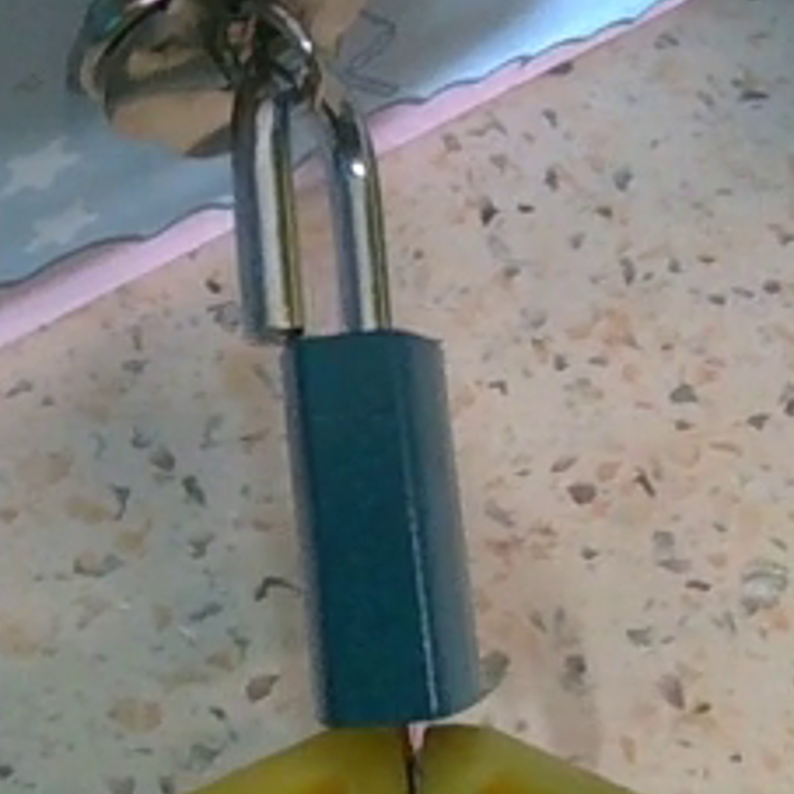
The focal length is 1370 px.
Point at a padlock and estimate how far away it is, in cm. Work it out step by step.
Pixel: (369, 393)
Edge pixels: (282, 10), (415, 722)
Span in the image = √((415 − 282)² + (722 − 10)²) = 724 px
Physical span ≈ 4.8 cm
Distance from the camera = focal length × physical span / span in the image = 1370 × 4.8 / 724 = 9.1 cm
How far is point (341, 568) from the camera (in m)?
0.09
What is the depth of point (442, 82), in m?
0.14
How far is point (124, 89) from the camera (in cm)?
9.1
